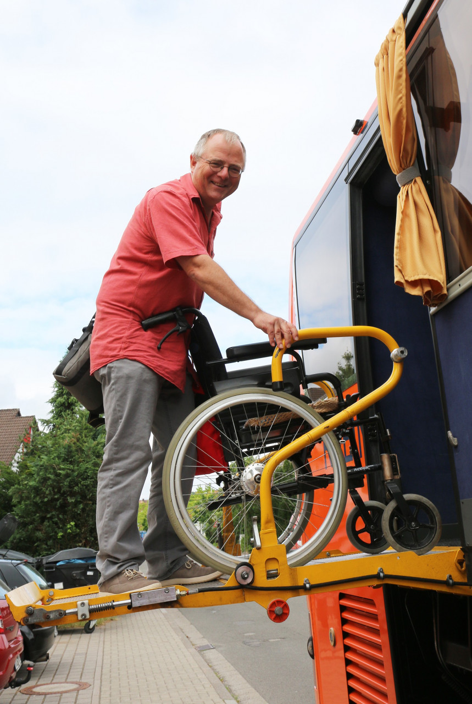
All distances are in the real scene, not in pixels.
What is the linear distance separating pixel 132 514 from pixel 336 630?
1528 millimetres

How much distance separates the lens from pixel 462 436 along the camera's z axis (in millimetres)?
2070

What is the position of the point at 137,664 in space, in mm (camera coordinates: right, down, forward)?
(-1526, 4847, 10164)

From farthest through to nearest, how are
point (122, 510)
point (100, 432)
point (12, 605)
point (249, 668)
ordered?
point (100, 432)
point (249, 668)
point (122, 510)
point (12, 605)

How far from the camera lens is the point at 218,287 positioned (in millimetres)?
2504

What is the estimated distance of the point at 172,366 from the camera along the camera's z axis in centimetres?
264

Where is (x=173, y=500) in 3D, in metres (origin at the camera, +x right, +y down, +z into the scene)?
(-0.22, 0.52, 2.30)

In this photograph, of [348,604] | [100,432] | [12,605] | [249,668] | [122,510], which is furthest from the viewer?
[100,432]

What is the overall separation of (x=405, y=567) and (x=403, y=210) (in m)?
1.22

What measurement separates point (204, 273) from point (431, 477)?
63.7 inches

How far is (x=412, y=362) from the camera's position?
3.44 metres

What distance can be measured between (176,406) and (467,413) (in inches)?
48.4

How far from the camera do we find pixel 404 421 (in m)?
3.32

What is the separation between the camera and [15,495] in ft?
63.1

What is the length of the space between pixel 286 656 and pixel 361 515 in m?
8.75

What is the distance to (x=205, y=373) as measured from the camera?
8.77ft

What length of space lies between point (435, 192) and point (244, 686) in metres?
7.74

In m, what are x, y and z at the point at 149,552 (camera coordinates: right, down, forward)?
(-0.36, 0.84, 2.73)

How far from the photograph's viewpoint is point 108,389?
256cm

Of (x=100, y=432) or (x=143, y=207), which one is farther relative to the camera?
(x=100, y=432)

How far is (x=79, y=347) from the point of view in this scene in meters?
2.80

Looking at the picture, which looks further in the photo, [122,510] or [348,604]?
[348,604]

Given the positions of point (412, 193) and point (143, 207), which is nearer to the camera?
point (412, 193)
